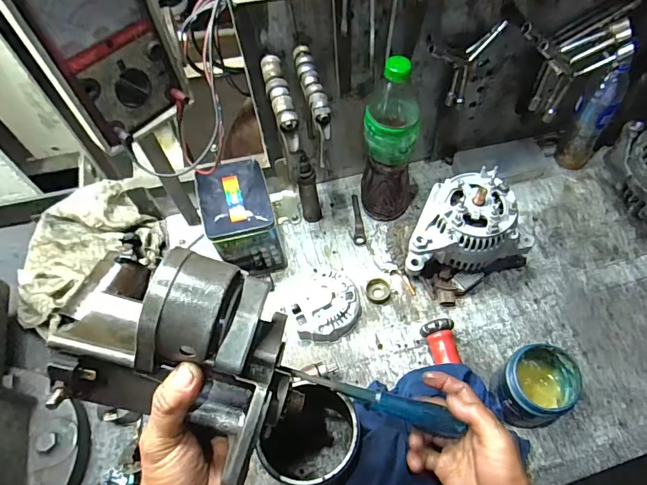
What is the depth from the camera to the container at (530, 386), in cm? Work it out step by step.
Edges: (490, 386), (582, 386)
Actual span across the view ≈ 12.2 cm
Apparent span = 582 - 490 = 92 px
Focal length ≈ 420 px
Depth = focal length × actual span / apparent span = 420 × 12.2 / 92 = 55.7 cm
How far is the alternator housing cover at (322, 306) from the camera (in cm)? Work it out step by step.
Edges: (326, 271), (326, 343)
Actual span across the view ≈ 10.9 cm
Apparent span = 343 - 271 = 72 px
Depth = focal length × actual span / apparent span = 420 × 10.9 / 72 = 63.6 cm
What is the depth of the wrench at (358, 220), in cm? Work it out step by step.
Edges: (352, 194), (362, 245)
Actual span across the view ≈ 8.9 cm
Apparent span = √((362 - 352)² + (245 - 194)²) = 52 px
Depth = focal length × actual span / apparent span = 420 × 8.9 / 52 = 71.9 cm
